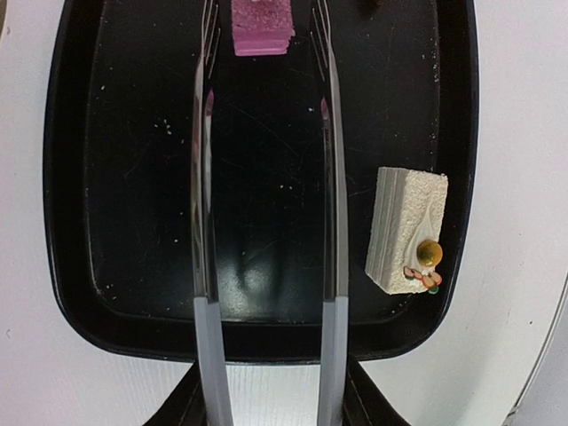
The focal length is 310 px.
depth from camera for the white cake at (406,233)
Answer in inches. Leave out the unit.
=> 5.6
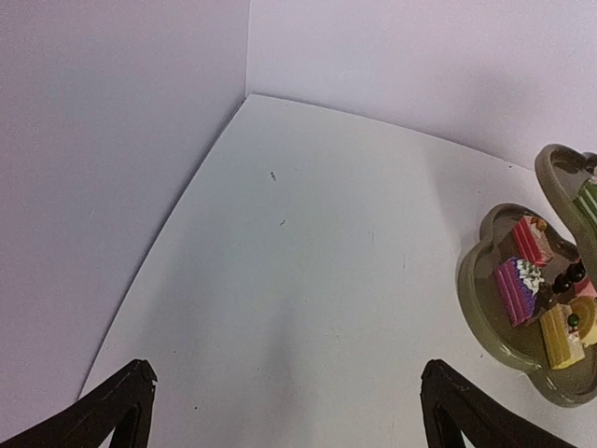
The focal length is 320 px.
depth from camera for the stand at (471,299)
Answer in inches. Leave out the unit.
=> 10.8
